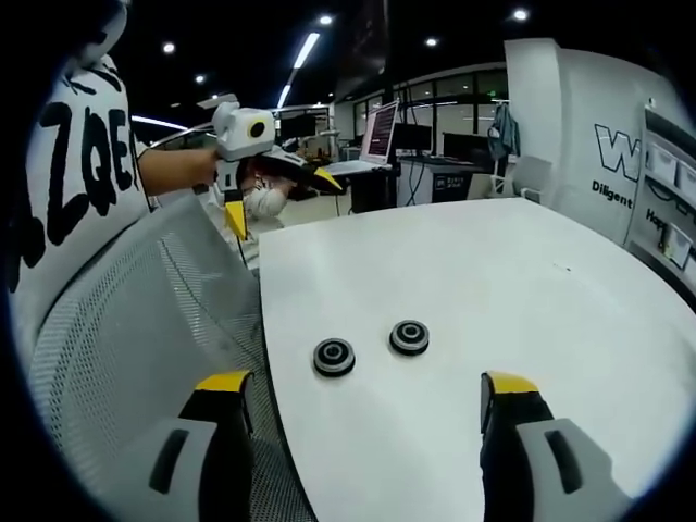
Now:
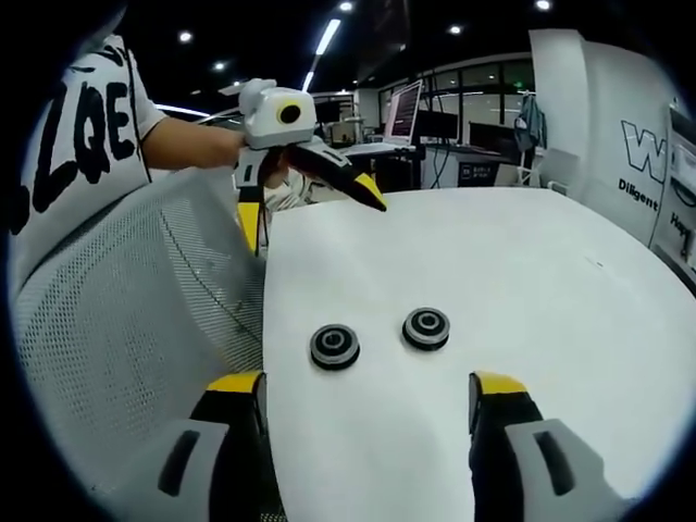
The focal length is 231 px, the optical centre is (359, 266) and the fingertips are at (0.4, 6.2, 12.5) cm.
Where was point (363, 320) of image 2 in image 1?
[354, 332]
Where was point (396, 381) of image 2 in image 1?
[388, 383]
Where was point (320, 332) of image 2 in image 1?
[321, 345]
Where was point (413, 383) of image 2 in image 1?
[402, 384]
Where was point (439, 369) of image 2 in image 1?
[423, 372]
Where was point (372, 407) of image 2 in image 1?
[370, 406]
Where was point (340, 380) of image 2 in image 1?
[341, 385]
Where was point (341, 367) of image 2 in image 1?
[341, 374]
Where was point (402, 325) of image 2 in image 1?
[389, 335]
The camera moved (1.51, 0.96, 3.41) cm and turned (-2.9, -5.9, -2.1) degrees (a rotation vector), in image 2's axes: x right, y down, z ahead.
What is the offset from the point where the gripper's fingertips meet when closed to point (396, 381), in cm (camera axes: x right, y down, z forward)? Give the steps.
Same point in image 1: (388, 383)
Lens distortion: small
Corrected for the turn = (388, 383) rotated by (2.9, 5.9, 2.1) degrees = (407, 372)
Disparity in x = 407 - 396 = 11 px
Pixels from centre = 407 - 359 = 48 px
Depth = (focal length * move right - pixels from centre * move ahead) / disparity = (231 * 1.51 - 48 * 3.41) / 11 = (348.81 - 163.68) / 11 = 185.13 / 11 = 16.8 cm
Right of the camera ≈ 3.0 cm
Down from the camera ≈ 9.3 cm
From the fingertips = (right, down, depth) - fingertips = (3.0, 9.3, 16.8) - (0.4, 6.2, 12.5) = (2.6, 3.1, 4.3) cm
Would closing now pinch that exact spot? no
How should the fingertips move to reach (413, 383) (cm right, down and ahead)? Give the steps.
Same point in image 1: (402, 384)
Lens distortion: too large to triangulate
Depth ≈ 17.0 cm
Right of the camera ≈ 4.5 cm
Down from the camera ≈ 9.7 cm
From the fingertips = (right, down, depth) - fingertips = (4.5, 9.7, 17.0) - (0.4, 6.2, 12.5) = (4.1, 3.5, 4.5) cm
Would closing now pinch that exact spot? no
